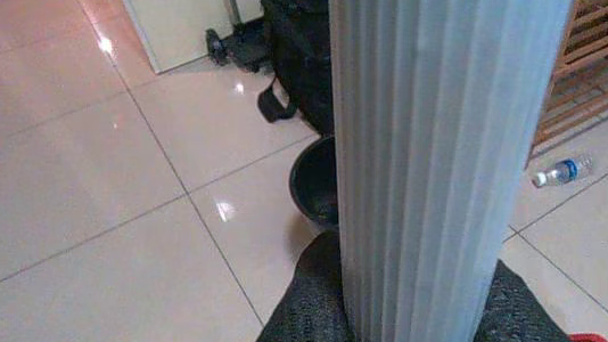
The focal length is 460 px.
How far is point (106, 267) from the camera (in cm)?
97.2
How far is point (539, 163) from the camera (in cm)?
108.7
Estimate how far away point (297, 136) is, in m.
1.187
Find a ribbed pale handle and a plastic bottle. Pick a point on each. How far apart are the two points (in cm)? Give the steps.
Ribbed pale handle: at (417, 236), depth: about 5.6 cm
Plastic bottle: at (576, 168), depth: about 103.1 cm
Gap across the image: about 49.5 cm
Depth gap = 103.1 - 5.6 = 97.5 cm
Distance = sqrt(gap across the image^2 + depth gap^2) = sqrt(49.5^2 + 97.5^2) = 109.3 cm
